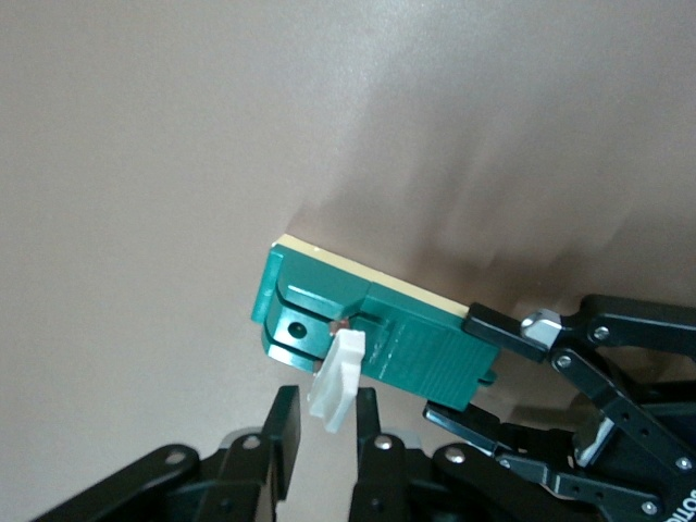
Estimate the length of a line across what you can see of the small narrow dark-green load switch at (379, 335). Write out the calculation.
Real size: about 11.9 cm
Opposite edges: (260, 288), (492, 381)
Apparent size = sqrt((492 - 260)^2 + (381 - 288)^2) = 250 px
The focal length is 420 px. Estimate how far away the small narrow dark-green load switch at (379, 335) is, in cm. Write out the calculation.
Depth = focal length * real size / apparent size = 420 * 11.9 / 250 = 20.0 cm
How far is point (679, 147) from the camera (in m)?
0.175
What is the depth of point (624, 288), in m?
0.198
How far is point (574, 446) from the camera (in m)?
0.193
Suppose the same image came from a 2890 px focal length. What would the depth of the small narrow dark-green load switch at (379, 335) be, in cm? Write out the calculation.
Depth = focal length * real size / apparent size = 2890 * 11.9 / 250 = 137.6 cm
